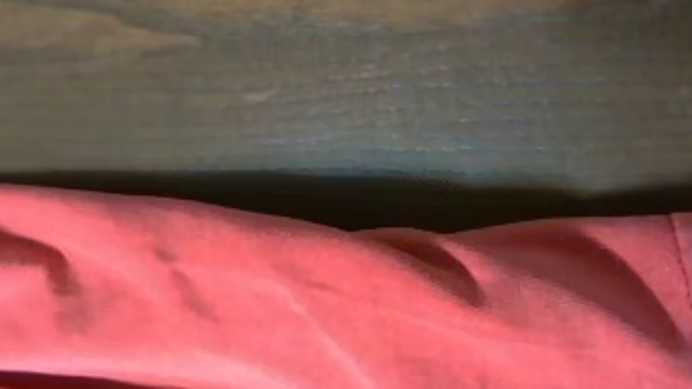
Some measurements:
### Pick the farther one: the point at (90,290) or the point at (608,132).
point at (90,290)

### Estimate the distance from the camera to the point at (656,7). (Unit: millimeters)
180

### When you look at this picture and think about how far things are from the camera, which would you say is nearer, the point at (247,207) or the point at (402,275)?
point at (402,275)

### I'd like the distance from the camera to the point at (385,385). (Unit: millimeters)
196

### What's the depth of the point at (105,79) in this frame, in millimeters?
233

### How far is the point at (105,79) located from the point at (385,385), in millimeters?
139

